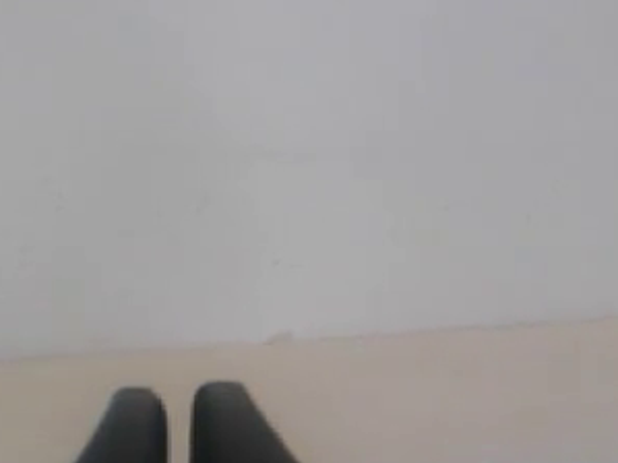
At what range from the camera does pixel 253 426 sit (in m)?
0.104

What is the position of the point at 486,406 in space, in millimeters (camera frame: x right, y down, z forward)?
(122, 121, 728)

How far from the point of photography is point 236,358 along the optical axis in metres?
0.763

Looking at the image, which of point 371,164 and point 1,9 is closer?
point 1,9

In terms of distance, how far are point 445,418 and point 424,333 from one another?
0.153m

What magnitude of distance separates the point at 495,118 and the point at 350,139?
0.384ft

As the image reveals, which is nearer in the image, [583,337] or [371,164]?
[371,164]

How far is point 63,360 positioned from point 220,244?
0.144 meters

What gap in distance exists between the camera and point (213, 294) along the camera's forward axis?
766 millimetres

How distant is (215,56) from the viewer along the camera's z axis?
70.2 cm

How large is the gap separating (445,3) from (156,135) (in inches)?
9.07

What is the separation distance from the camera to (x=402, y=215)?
31.66 inches

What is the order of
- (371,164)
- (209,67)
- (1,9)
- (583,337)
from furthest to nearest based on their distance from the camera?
(583,337), (371,164), (209,67), (1,9)

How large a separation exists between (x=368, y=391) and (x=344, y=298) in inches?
4.05

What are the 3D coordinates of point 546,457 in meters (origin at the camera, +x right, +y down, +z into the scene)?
(0.147, 0.142, 0.663)

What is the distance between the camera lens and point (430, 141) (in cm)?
78.9

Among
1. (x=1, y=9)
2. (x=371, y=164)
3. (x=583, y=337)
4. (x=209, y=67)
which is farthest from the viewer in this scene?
(x=583, y=337)

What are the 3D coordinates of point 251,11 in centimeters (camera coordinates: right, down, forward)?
(-4.0, -15.2, 70.2)

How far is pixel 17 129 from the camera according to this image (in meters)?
0.661

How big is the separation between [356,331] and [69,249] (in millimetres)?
251

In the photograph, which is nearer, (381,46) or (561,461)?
(561,461)

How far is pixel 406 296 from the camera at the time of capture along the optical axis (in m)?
0.835

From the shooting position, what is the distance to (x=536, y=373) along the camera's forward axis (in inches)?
31.18
